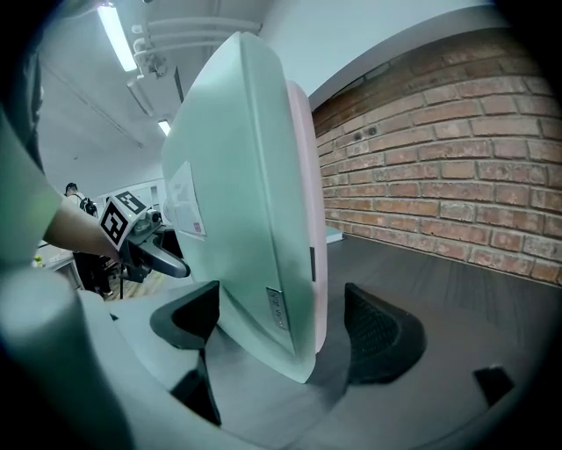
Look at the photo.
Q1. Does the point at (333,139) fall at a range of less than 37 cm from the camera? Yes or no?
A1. No.

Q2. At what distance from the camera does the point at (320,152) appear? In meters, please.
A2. 0.690 m.

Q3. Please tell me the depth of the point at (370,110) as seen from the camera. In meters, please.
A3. 0.376 m.

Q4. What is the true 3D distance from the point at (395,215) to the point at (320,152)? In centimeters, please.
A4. 51.1 cm.

